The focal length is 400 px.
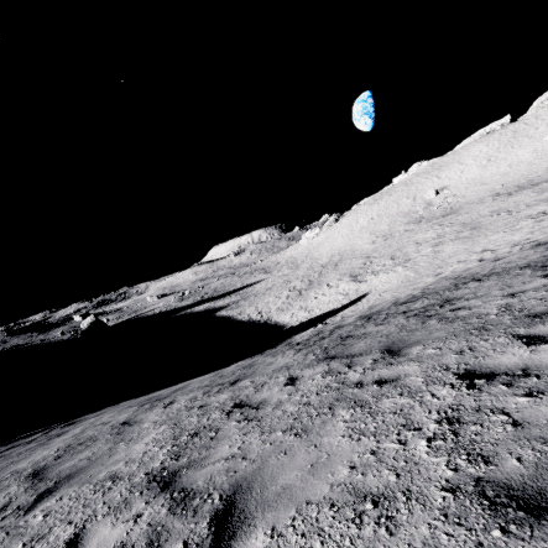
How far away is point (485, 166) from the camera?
6388 centimetres

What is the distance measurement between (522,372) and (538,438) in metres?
1.29

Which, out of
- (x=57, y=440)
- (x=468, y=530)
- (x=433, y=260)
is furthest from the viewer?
(x=433, y=260)

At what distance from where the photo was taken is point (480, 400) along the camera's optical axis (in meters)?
3.77

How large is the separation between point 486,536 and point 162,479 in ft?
13.0

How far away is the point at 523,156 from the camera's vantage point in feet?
191

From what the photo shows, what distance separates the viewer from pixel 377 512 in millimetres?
2767

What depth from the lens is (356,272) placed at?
47.8 metres

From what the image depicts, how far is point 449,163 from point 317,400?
7905 cm

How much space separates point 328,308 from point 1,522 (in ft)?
114

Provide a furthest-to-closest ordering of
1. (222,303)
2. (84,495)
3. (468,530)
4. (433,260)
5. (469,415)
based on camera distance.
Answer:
(222,303)
(433,260)
(84,495)
(469,415)
(468,530)

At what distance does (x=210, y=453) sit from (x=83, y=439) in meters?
5.51

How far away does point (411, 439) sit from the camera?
11.8ft

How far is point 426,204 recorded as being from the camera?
215 ft

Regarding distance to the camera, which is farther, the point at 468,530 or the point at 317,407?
the point at 317,407

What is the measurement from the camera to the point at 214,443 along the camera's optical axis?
554 centimetres

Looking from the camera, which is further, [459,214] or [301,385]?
[459,214]

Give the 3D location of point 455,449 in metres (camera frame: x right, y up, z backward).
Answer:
(1.56, -1.50, -3.15)

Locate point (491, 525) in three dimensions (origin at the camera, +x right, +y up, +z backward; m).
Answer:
(1.36, -1.57, -2.24)

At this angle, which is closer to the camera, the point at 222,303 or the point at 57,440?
the point at 57,440

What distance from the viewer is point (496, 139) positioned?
69242 mm

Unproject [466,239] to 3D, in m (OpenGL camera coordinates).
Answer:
(17.58, 3.08, -34.59)

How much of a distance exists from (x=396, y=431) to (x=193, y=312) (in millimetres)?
75427
